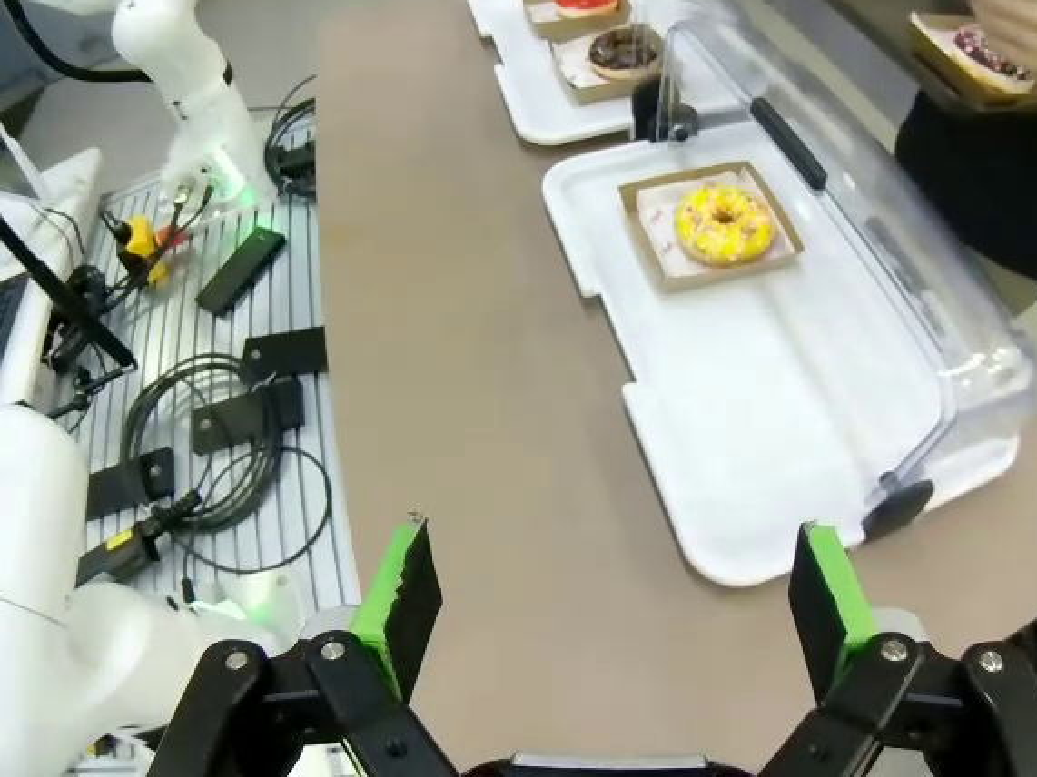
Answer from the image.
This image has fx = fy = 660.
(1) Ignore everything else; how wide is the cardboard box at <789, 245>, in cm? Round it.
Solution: I'd put it at 15 cm.
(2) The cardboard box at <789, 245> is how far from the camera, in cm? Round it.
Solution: I'd say 60 cm.
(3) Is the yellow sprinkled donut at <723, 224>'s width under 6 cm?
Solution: No
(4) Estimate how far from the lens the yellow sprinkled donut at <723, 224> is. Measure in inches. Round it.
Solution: The camera is 24 in from the yellow sprinkled donut at <723, 224>.
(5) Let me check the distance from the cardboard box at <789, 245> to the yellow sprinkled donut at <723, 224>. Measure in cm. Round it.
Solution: Looks like 7 cm.
